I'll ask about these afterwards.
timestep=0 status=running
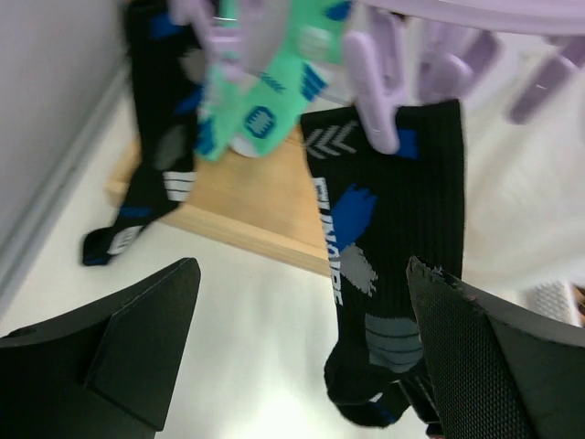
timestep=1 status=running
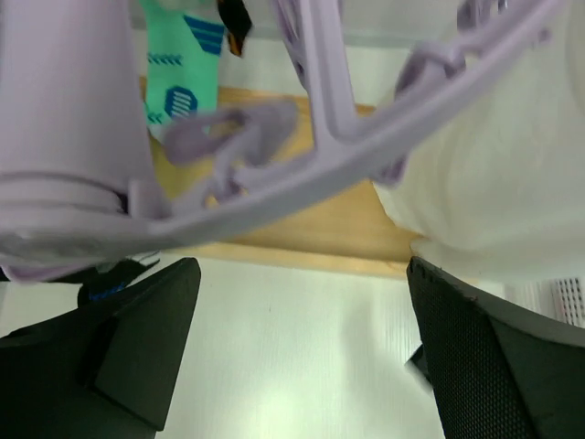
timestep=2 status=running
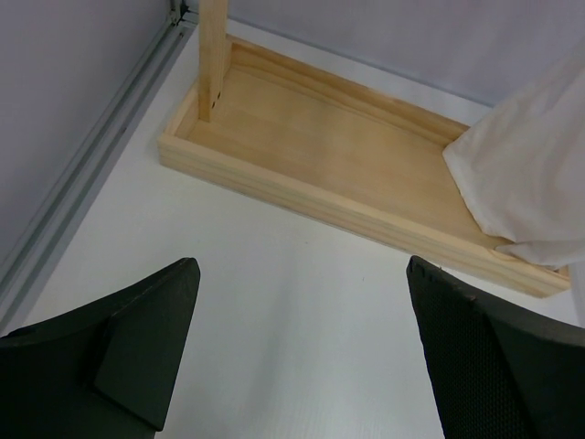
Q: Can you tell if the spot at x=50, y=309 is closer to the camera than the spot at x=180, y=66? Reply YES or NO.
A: YES
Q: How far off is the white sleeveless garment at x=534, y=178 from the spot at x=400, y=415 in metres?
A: ~0.354 m
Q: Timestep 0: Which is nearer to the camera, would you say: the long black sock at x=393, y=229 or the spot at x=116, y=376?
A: The spot at x=116, y=376
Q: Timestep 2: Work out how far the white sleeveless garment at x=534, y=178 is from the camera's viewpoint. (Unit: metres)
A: ~0.479 m
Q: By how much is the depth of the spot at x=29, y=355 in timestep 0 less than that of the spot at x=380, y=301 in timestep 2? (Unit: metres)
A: 0.394 m
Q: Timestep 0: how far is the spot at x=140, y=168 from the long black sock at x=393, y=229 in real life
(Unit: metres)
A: ~0.280 m
